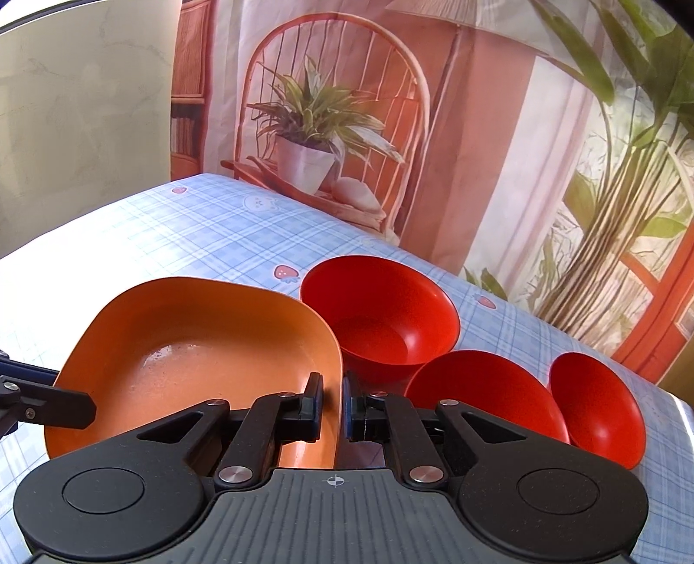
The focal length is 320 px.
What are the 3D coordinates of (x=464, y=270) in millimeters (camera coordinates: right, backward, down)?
(203, -477, -52)

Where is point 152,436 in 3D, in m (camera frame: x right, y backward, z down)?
(-0.046, -0.068, 0.034)

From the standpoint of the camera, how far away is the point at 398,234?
20.63 inches

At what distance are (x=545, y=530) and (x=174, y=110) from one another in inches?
39.73

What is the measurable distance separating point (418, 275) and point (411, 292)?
0.01 meters

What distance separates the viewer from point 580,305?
1.232ft

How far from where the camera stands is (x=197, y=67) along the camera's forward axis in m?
0.59

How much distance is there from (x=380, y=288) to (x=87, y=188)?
1.08 metres

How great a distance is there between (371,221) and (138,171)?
0.86 m

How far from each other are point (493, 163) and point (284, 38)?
0.43 m

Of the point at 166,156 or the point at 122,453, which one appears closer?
the point at 122,453

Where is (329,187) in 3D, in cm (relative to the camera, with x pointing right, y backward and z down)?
(-0.8, -54.4, -20.4)

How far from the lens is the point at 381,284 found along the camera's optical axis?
275mm

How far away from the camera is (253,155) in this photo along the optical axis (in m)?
0.63

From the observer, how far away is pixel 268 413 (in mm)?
84

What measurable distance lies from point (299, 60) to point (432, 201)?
346 mm

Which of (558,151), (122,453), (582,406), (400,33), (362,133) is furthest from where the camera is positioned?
(362,133)

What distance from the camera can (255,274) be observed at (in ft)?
1.03

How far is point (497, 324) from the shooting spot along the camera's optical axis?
1.054 feet

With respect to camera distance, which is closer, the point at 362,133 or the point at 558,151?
the point at 558,151

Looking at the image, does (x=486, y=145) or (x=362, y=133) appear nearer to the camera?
(x=486, y=145)

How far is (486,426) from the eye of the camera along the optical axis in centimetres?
7.5

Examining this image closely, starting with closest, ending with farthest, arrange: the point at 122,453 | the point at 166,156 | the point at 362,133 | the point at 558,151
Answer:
the point at 122,453
the point at 558,151
the point at 362,133
the point at 166,156
